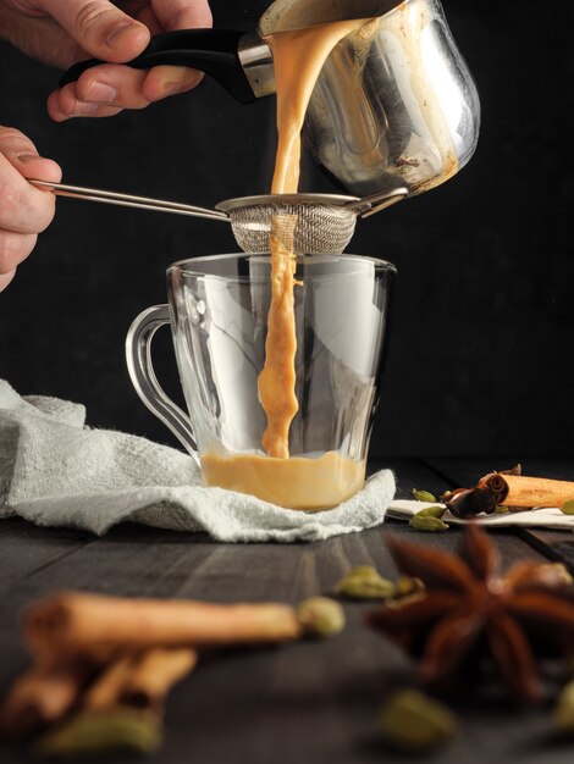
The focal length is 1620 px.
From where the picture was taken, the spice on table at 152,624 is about 37.8cm away.
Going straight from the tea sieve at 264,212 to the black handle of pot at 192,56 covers 7.0cm.
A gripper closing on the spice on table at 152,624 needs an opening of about 1.1cm.
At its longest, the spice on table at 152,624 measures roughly 6.4cm.
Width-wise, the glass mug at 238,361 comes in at 9.4cm.
